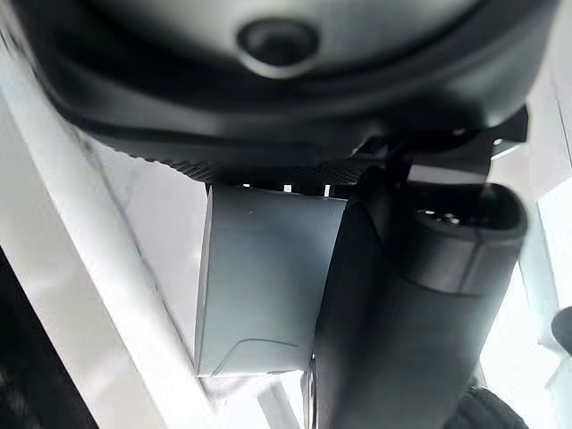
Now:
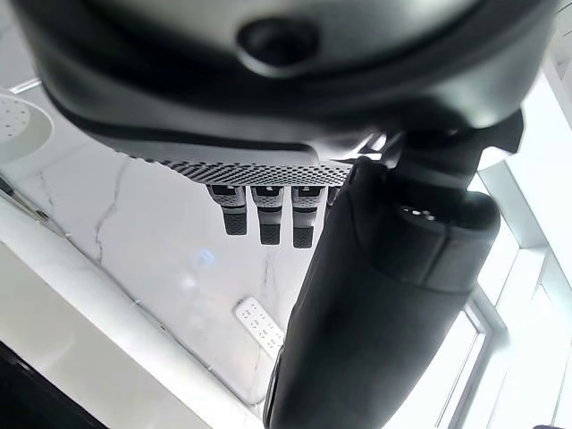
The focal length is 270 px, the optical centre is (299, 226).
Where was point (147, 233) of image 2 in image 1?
[167, 188]
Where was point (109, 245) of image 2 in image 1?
[130, 186]
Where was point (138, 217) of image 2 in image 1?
[164, 170]
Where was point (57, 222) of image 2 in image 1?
[93, 149]
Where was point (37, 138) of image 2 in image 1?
hidden
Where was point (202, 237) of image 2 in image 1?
hidden
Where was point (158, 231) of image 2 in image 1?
[177, 189]
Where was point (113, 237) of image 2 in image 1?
[136, 180]
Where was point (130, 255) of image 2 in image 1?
[144, 201]
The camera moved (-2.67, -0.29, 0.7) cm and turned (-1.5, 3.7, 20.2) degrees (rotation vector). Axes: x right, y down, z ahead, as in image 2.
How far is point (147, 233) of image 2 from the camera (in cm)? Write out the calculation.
In image 1: (167, 188)
Lens distortion: small
Corrected for the turn = (167, 188) rotated by (1.5, -3.7, -20.2) degrees = (138, 232)
Disparity in x = 138 - 147 = -9 px, too small to triangulate
Depth by eye ≈ 65.9 cm
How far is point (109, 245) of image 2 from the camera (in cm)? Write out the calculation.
In image 1: (130, 186)
Lens distortion: small
Corrected for the turn = (130, 186) rotated by (1.5, -3.7, -20.2) degrees = (100, 244)
Disparity in x = 100 - 109 = -9 px, too small to triangulate
Depth by eye ≈ 62.0 cm
